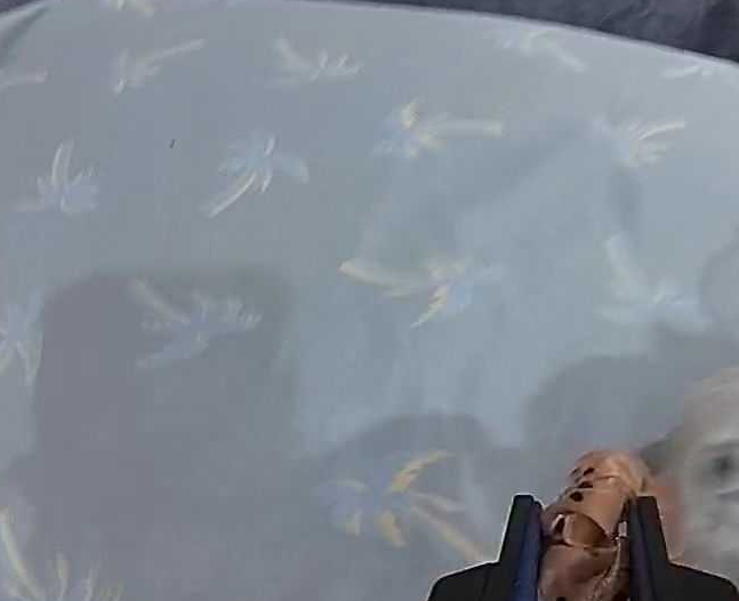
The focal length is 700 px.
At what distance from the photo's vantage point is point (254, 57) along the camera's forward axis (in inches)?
13.53

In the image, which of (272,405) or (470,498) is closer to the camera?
(470,498)

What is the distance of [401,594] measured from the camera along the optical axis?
0.601 ft

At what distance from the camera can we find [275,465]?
8.25 inches

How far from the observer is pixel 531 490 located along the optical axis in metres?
0.200

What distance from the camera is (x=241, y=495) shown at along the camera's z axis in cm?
20.4

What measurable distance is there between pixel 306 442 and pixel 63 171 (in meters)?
0.179

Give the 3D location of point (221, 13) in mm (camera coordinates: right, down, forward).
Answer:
(-94, -160, 375)

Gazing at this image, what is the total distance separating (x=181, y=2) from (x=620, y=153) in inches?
10.71

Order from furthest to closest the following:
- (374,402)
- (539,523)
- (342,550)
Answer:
(374,402)
(342,550)
(539,523)

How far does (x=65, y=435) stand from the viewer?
0.713ft

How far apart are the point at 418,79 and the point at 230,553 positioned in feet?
0.758

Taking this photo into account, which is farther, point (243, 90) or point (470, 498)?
point (243, 90)

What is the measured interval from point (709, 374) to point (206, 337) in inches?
6.94

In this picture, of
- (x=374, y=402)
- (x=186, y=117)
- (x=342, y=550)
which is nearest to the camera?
(x=342, y=550)

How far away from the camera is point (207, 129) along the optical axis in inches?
12.15

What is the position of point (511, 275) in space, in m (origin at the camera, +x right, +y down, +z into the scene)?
(0.051, -0.009, 0.252)

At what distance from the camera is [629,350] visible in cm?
23.1

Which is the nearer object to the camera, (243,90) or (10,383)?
(10,383)

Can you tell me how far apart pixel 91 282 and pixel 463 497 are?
160 mm

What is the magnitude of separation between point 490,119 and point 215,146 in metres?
0.124

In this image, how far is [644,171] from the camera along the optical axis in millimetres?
287

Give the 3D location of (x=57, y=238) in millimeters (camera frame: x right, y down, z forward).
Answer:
(-132, -26, 272)
